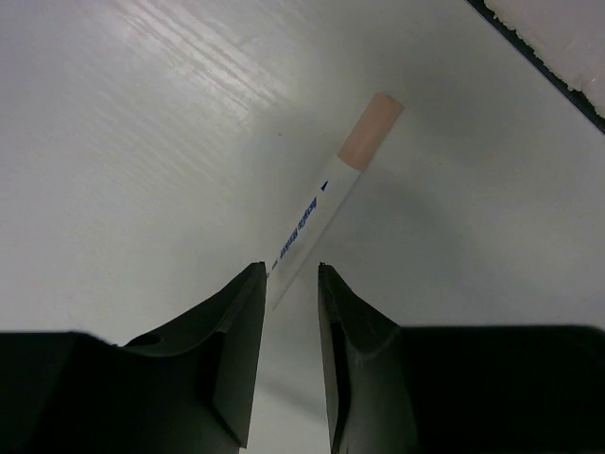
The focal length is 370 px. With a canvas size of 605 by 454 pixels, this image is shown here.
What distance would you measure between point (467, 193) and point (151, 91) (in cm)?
14.5

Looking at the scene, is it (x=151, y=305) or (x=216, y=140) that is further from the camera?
(x=151, y=305)

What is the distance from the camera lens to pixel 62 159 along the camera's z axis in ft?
0.550

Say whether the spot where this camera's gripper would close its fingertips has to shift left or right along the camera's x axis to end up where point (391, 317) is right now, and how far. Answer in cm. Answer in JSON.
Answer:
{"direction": "right", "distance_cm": 5.2}

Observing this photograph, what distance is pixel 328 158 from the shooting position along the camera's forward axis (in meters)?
0.163

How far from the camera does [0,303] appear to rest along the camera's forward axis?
200mm

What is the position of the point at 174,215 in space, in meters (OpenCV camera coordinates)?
(-0.063, -0.006, 0.176)

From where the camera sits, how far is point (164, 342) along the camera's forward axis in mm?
71

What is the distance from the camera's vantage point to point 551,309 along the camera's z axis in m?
0.188

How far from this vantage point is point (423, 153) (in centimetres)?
16.1

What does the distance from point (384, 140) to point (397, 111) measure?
1.3 centimetres

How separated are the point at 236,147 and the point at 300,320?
95 millimetres

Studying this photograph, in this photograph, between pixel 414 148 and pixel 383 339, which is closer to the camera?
pixel 383 339

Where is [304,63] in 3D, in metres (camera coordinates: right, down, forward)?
(-0.001, -0.066, 0.149)

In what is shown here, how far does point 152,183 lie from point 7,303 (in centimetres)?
11.4

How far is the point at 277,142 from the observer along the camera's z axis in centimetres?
16.1

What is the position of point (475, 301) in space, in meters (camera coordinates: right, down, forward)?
(0.087, 0.038, 0.188)

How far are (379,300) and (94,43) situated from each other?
0.172m

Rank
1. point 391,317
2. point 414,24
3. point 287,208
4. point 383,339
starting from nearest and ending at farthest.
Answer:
point 383,339, point 414,24, point 287,208, point 391,317

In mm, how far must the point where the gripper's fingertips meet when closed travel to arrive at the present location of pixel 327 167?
50

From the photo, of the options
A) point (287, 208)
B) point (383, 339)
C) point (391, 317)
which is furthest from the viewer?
point (391, 317)

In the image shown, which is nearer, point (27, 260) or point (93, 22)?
point (93, 22)

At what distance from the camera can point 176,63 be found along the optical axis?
15.0cm

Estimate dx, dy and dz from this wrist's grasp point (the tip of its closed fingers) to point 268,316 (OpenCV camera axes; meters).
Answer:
(-0.013, 0.029, 0.047)

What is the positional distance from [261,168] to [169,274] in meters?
0.074

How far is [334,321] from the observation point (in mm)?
89

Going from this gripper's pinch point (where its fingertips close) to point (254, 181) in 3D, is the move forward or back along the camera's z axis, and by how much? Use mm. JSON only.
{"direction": "forward", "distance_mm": 19}
